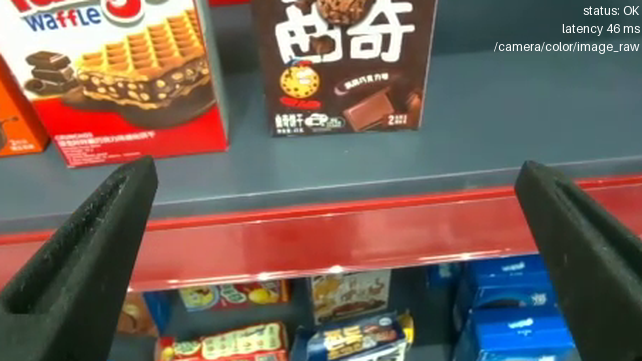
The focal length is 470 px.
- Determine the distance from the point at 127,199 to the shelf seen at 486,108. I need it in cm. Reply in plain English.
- My estimate is 24.6 cm.
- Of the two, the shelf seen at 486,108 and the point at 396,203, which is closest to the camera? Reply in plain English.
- The closer one is the point at 396,203.
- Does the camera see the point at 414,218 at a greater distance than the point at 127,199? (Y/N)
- Y
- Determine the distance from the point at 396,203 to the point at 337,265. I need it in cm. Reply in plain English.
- About 4.6 cm, straight-line.
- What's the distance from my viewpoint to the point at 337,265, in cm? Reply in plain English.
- Depth: 25.1 cm.
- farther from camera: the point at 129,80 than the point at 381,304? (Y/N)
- N
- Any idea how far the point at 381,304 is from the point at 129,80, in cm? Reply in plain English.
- Roughly 49.6 cm in a straight line.
